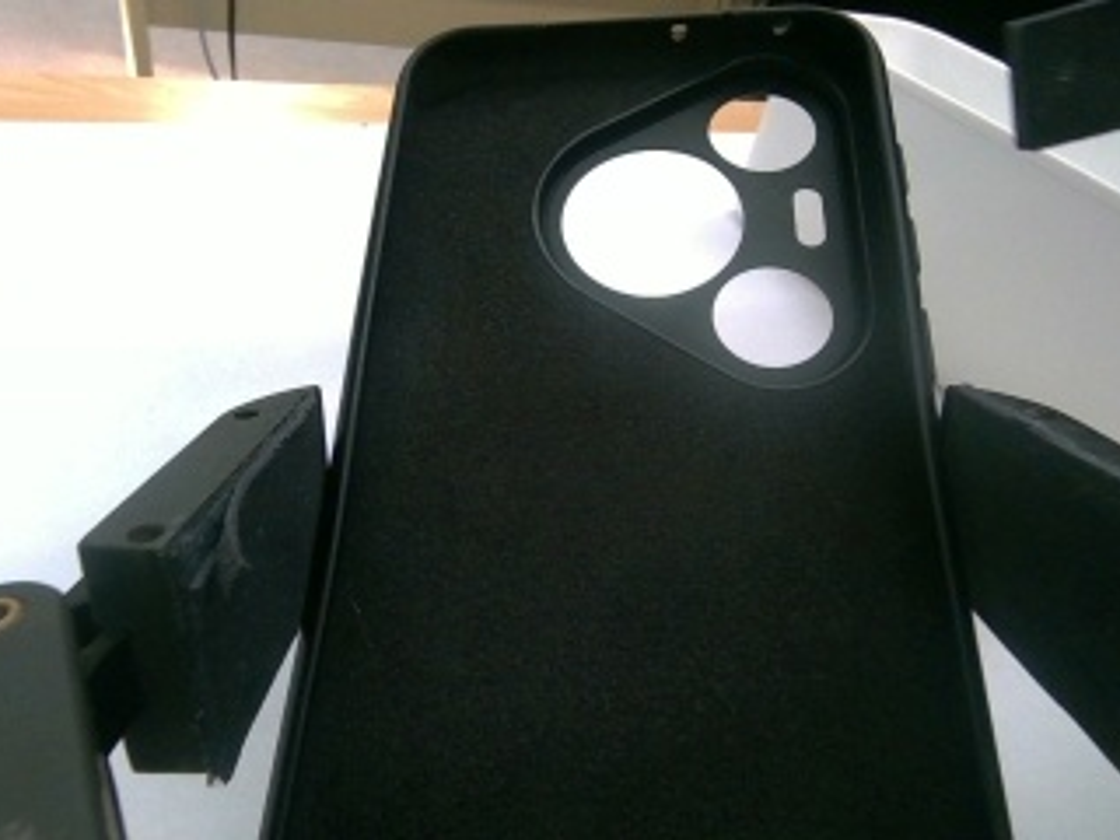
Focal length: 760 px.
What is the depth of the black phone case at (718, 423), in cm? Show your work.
True size ≈ 7.1 cm
Edges: (339, 422), (927, 425)
Apparent size = sqrt((927 - 339)^2 + (425 - 422)^2) = 588 px
Distance from the camera = focal length * true size / apparent size = 760 * 7.1 / 588 = 9.2 cm
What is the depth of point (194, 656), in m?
0.06
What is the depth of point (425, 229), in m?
0.11
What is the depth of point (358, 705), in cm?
8.3
